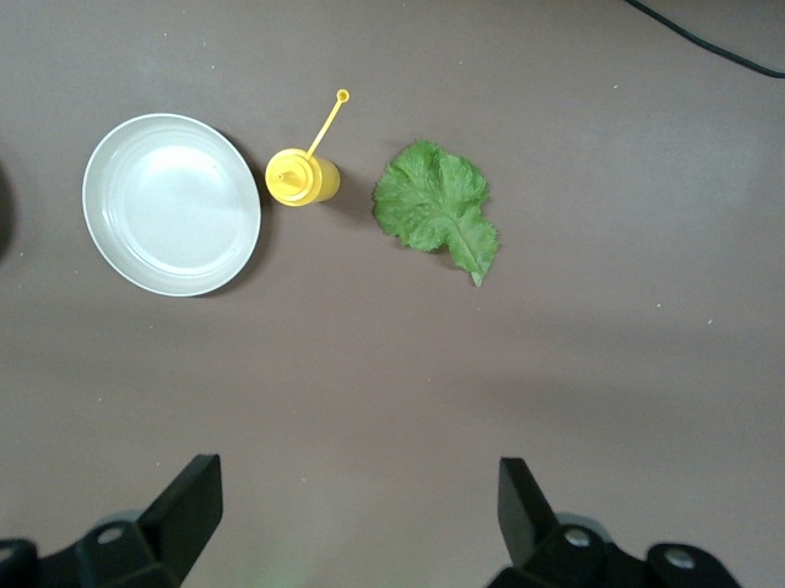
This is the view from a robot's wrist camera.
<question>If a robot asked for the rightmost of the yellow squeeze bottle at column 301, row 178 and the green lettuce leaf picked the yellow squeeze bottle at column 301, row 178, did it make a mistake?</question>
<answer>yes</answer>
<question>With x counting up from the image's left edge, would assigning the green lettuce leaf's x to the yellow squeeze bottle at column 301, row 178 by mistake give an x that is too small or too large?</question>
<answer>too large</answer>
